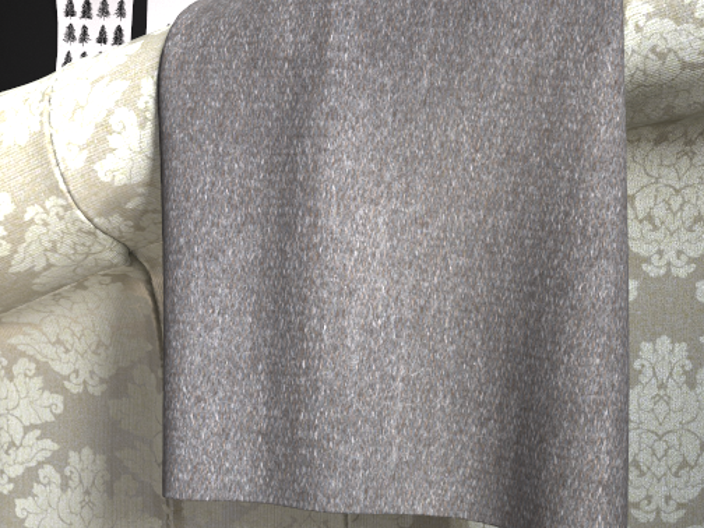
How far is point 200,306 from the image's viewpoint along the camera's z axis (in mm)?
1026

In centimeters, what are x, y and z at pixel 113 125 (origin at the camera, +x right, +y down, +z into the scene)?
(-21, -12, 110)

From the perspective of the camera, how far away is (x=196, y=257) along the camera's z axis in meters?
1.03

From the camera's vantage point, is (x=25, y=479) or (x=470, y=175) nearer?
(x=470, y=175)

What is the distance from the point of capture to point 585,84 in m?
0.97

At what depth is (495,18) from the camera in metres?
1.00

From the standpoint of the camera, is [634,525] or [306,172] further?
[634,525]

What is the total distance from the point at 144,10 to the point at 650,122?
16.8 ft

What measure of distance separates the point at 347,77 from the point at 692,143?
341mm

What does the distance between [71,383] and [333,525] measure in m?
0.32

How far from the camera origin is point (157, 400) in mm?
1305

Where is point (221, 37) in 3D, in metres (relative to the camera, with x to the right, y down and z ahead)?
(-0.11, -0.19, 1.06)

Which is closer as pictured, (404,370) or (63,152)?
(404,370)

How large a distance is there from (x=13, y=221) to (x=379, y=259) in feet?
1.19

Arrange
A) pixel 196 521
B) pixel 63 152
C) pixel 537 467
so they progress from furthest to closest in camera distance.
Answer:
pixel 196 521 → pixel 63 152 → pixel 537 467

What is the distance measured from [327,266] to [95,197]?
251 millimetres

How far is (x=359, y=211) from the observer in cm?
102

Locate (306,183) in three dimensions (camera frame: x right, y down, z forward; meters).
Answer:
(-0.04, -0.07, 1.02)

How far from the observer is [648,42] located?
99cm

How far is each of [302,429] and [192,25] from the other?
0.36 m

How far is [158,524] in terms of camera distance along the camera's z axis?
4.30 feet

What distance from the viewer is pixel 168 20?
5895mm

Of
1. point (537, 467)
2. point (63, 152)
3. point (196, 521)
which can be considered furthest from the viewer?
point (196, 521)
